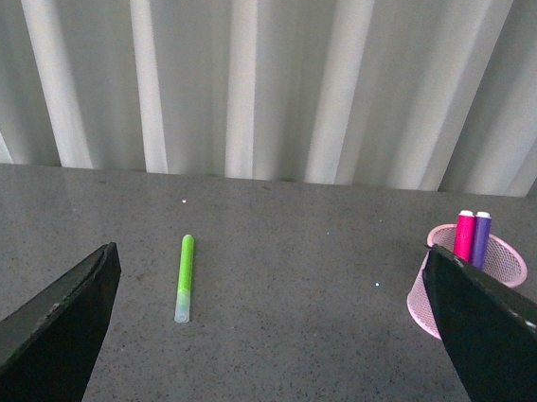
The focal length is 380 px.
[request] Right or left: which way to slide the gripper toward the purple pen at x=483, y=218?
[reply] Right, as far as I can tell.
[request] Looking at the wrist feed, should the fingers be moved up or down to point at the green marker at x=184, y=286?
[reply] The answer is down.
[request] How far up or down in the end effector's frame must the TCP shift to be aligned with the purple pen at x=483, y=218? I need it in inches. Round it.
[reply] Move 6 inches down.
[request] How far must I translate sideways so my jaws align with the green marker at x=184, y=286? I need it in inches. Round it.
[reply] Looks like 3 inches to the left.
